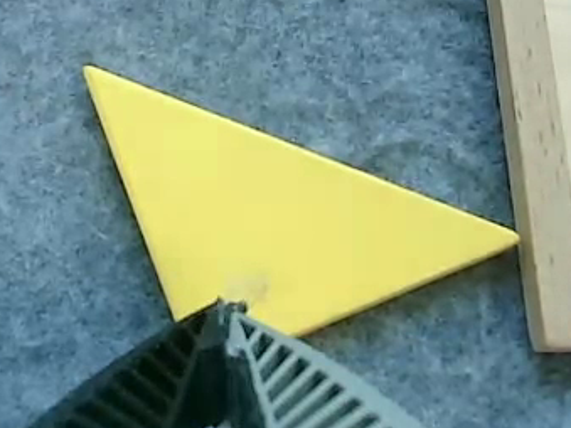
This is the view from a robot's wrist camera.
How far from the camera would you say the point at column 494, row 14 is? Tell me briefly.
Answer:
Maybe 16.2 cm.
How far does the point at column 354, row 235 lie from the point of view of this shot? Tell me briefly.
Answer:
Estimated at 14.5 cm.
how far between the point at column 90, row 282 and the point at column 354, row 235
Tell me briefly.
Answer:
Approximately 5.4 cm.
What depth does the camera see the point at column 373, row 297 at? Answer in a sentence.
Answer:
That's 14.3 cm.
